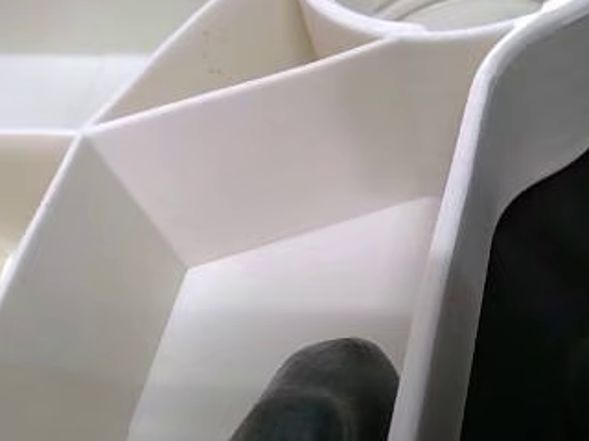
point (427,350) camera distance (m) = 0.07
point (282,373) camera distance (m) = 0.10
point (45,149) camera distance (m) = 0.11
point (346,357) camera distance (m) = 0.10
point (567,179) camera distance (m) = 0.12
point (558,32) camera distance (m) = 0.09
